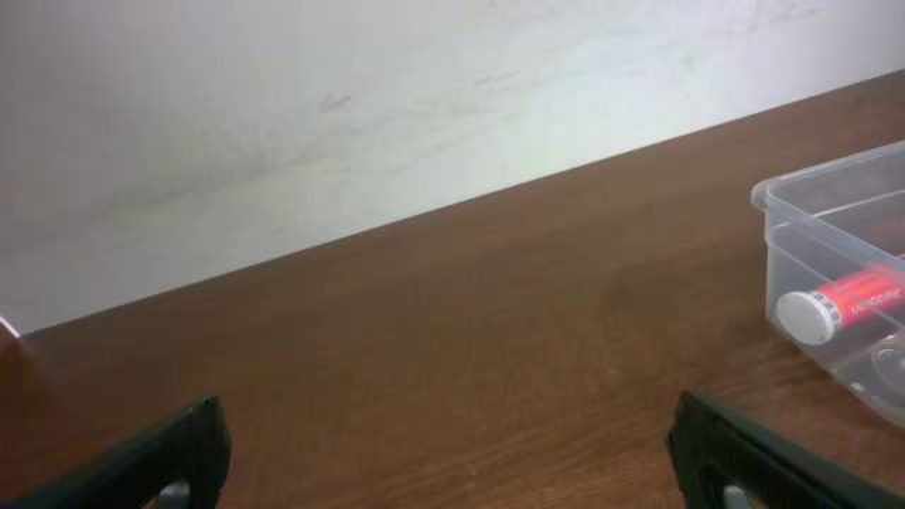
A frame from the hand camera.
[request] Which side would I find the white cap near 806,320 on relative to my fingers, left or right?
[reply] right
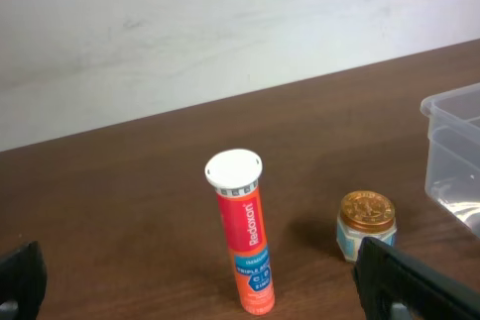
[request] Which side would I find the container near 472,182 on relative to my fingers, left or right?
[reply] right
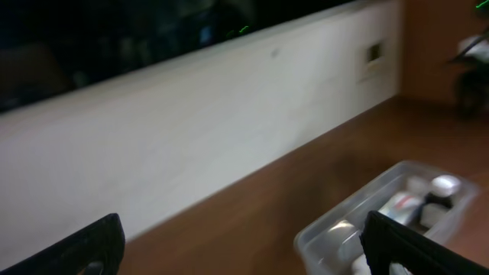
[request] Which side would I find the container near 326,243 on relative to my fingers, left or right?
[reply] right
